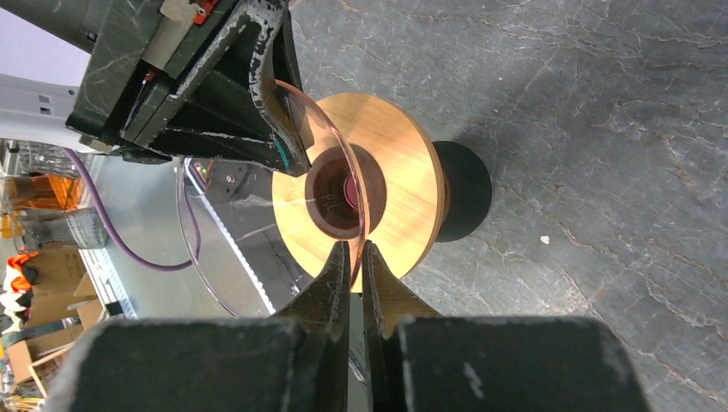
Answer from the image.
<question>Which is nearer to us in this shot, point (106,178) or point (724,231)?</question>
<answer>point (724,231)</answer>
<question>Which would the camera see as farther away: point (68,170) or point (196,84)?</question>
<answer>point (68,170)</answer>
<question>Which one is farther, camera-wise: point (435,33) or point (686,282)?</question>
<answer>point (435,33)</answer>
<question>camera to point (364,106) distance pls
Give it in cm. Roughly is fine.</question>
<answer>21 cm</answer>
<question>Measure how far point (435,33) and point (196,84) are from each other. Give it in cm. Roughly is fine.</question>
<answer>27 cm</answer>
